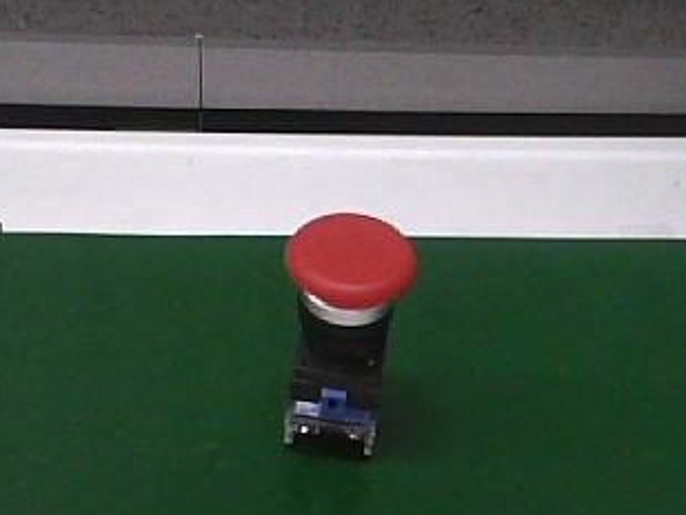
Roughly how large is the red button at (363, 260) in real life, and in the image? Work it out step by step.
True span ≈ 3.7 cm
Edges: (287, 260), (416, 260)
Span in pixels = 416 - 287 = 129 px
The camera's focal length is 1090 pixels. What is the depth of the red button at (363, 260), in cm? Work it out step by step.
Distance = focal length · true span / span in pixels = 1090 · 3.7 / 129 = 31.3 cm
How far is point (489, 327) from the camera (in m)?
0.40
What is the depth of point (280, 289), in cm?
40.8
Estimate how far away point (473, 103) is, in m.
0.59
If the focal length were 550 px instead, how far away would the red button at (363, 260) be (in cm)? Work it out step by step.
Distance = focal length · true span / span in pixels = 550 · 3.7 / 129 = 15.8 cm
